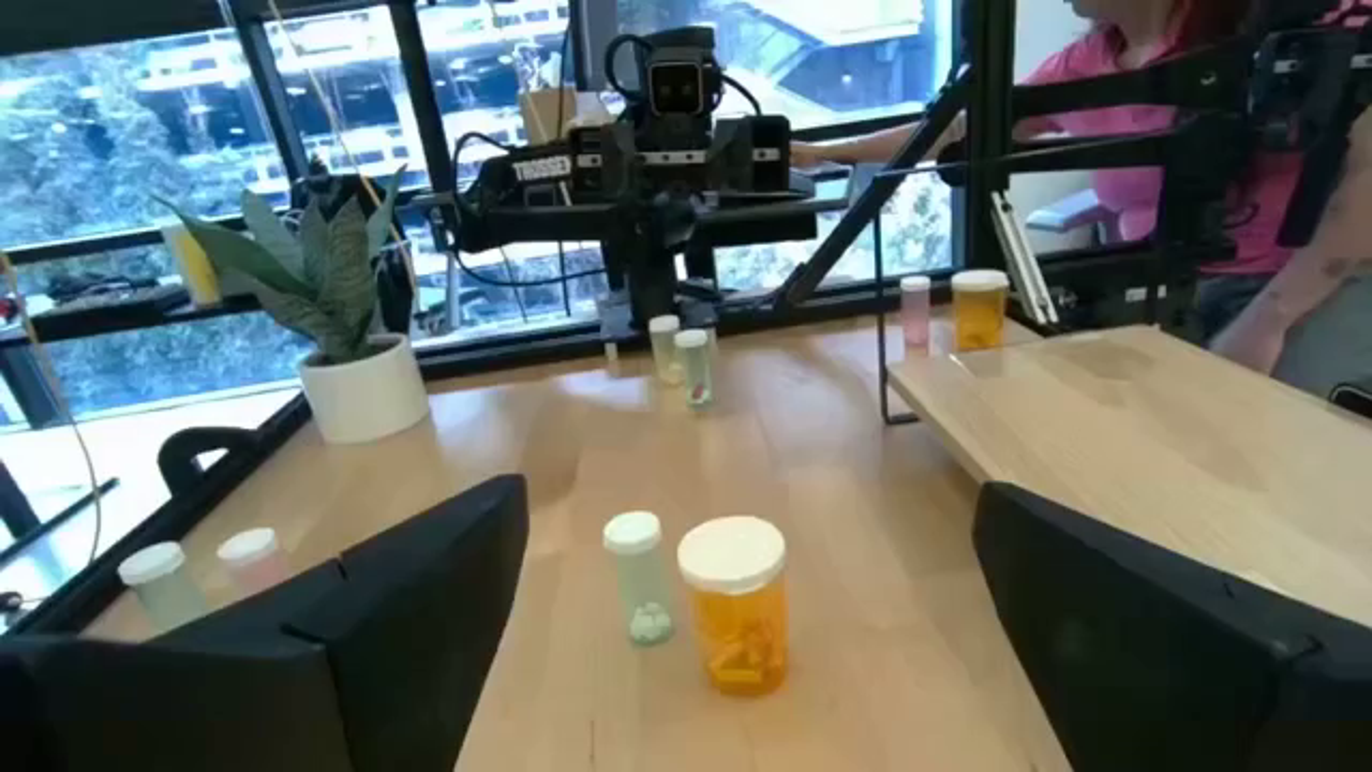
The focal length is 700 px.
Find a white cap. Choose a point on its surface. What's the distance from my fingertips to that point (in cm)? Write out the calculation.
Where the fingertips would meet: pixel (756, 514), depth: about 11.0 cm
White cap: pixel (732, 550), depth: about 29.6 cm
Ahead = object depth - fingertip depth = 29.6 - 11.0 = 18.6 cm
Right of the fingertips: about 0.7 cm
Down from the fingertips: about 4.8 cm
Straight-line distance = sqrt(ahead^2 + right^2 + down^2) = sqrt(18.6^2 + 0.7^2 + 4.8^2) = 19.2 cm
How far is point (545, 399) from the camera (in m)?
0.655
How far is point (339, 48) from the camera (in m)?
3.060
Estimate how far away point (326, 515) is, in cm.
50.1
